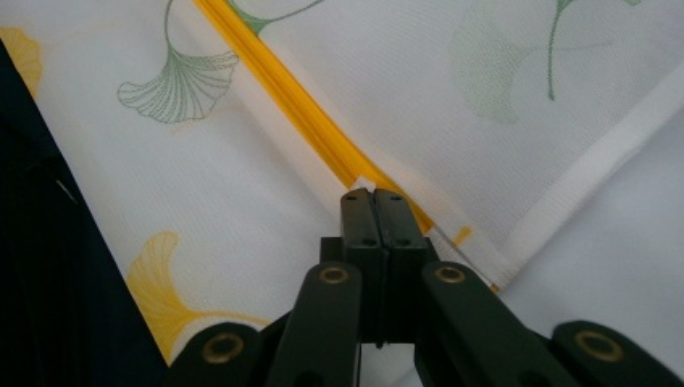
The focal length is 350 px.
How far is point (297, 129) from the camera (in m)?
0.136
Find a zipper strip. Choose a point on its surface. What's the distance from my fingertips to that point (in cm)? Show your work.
Where the fingertips would meet: at (368, 220), depth ≈ 11.2 cm
Zipper strip: at (299, 110), depth ≈ 13.7 cm
Forward = object depth - fingertip depth = 13.7 - 11.2 = 2.5 cm
Right of the fingertips ≈ -2.5 cm
Down from the fingertips ≈ -4.1 cm
Straight-line distance = √(forward² + right² + down²) = √(2.5² + (-2.5)² + (-4.1)²) = 5.4 cm
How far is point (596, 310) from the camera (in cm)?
11.2
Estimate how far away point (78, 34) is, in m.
0.162
